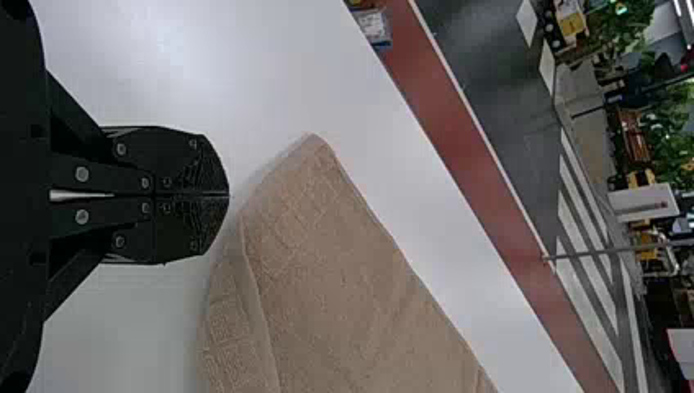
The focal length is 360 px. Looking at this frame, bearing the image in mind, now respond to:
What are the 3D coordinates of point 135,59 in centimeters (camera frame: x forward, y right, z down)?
(26.9, -16.3, -10.4)

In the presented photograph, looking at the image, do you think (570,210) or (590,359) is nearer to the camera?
(590,359)

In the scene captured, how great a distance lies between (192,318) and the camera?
0.827 ft

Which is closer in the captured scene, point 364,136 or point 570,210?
point 364,136

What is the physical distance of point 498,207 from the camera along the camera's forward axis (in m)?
2.952

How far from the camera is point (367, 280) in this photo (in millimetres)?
389

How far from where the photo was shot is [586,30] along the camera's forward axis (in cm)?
750.8

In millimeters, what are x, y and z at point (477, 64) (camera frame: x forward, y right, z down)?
(3544, 1305, -1311)

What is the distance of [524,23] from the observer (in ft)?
19.764

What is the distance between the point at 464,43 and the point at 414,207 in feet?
11.344

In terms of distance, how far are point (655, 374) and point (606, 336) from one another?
3055mm

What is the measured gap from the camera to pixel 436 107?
258.3 cm

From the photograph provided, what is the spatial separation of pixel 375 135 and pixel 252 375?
0.323 m

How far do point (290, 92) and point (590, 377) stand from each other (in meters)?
4.504

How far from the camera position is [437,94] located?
2663 mm

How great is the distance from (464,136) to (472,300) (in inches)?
96.75

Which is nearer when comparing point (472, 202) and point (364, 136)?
point (364, 136)

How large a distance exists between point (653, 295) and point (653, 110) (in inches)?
225.45

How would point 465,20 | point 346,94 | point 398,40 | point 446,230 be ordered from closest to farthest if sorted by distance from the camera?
point 346,94 → point 446,230 → point 398,40 → point 465,20

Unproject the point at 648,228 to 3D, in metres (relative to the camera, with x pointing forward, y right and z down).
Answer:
(7.166, 6.167, 0.682)

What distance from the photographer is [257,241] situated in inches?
11.95

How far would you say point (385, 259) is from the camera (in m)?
0.420

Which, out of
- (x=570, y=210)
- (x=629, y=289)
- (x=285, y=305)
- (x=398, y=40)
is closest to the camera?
(x=285, y=305)
